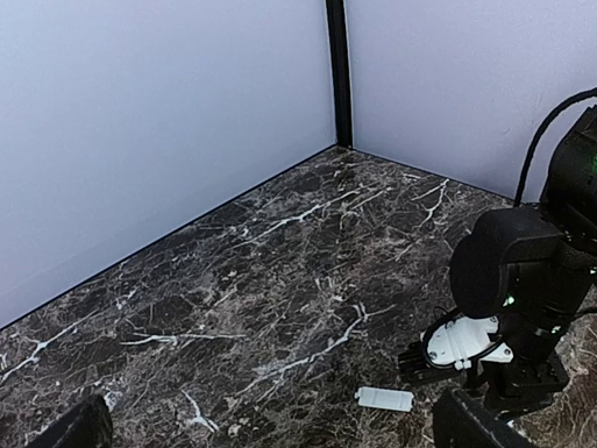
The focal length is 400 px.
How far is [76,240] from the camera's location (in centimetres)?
58.9

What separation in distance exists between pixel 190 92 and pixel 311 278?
38.3cm

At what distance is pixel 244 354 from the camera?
459 millimetres

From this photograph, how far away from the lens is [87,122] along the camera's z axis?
541mm

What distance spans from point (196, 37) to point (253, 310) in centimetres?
46.5

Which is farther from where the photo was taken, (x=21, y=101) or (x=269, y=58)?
(x=269, y=58)

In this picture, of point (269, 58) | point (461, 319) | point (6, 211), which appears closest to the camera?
point (461, 319)

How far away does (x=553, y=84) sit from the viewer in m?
0.58

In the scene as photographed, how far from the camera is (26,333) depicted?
0.49 metres

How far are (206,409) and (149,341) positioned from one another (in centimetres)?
13.5

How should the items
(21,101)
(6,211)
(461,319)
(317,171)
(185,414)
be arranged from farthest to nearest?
1. (317,171)
2. (6,211)
3. (21,101)
4. (185,414)
5. (461,319)

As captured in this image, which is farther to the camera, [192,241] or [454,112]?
[454,112]

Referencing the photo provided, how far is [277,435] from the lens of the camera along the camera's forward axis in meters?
0.37

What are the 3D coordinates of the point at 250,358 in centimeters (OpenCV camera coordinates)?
(-5.5, 16.0, 45.3)

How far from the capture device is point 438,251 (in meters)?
0.58

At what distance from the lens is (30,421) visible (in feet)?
1.20

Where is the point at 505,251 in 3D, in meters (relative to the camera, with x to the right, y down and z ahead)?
(0.124, 0.017, 0.217)

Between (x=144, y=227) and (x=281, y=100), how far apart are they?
0.39 meters

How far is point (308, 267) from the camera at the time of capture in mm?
584

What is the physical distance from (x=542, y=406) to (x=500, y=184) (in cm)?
57.3

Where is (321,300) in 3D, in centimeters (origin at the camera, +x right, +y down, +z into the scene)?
(3.2, 10.2, 52.6)

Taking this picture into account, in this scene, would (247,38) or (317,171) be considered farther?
(317,171)

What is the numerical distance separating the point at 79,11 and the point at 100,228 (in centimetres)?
35.7
